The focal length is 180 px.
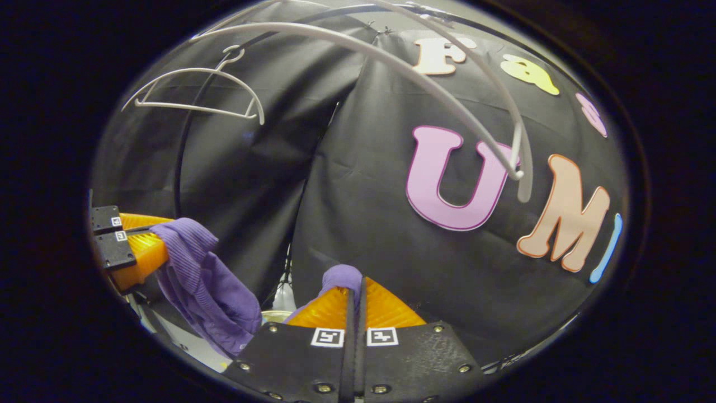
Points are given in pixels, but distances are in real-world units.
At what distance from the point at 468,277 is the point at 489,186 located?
0.287 meters

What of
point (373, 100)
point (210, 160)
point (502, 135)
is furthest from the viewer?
point (373, 100)

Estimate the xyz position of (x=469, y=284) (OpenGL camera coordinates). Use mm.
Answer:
(314, -252, -395)

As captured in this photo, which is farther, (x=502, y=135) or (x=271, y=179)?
(x=271, y=179)

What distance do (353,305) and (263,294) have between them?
2.852 ft

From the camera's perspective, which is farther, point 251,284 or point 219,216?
point 251,284

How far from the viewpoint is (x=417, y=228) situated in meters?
0.503

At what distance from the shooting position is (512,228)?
323 mm

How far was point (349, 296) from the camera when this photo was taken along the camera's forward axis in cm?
10.6

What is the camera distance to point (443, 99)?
0.075 m

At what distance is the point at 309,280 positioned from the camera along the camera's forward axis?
0.728m

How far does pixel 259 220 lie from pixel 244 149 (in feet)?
0.992

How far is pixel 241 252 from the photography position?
573 millimetres

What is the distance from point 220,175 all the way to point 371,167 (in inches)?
19.83

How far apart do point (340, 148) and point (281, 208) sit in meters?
0.344

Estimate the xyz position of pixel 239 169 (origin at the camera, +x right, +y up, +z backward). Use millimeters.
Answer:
(-386, 132, -470)

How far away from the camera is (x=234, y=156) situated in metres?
0.441

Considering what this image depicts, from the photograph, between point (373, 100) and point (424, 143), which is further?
point (373, 100)

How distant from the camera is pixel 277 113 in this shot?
45.8 centimetres

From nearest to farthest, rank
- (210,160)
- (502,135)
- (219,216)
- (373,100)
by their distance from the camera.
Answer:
(502,135) → (210,160) → (219,216) → (373,100)

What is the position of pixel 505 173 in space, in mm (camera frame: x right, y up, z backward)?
(358, 92, -325)

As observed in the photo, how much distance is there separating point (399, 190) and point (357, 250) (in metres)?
0.277

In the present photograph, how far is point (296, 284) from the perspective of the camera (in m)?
0.782
